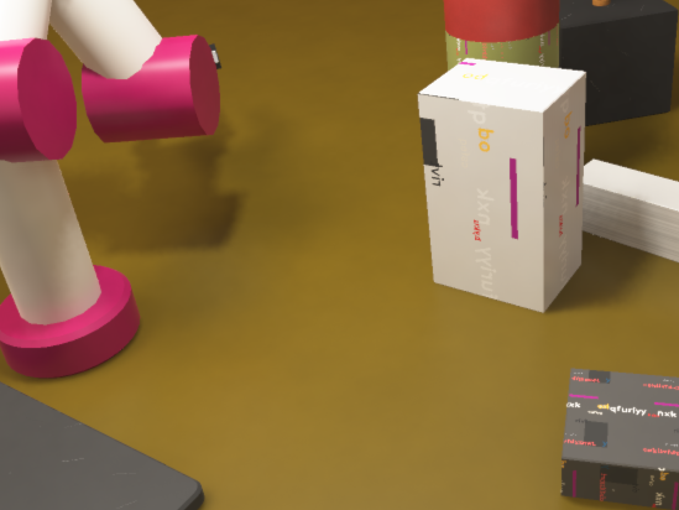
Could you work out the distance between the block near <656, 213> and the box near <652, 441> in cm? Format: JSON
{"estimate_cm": 22.8}

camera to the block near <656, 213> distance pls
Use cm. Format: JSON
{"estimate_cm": 62.2}

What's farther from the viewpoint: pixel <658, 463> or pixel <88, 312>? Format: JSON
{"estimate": "pixel <88, 312>"}

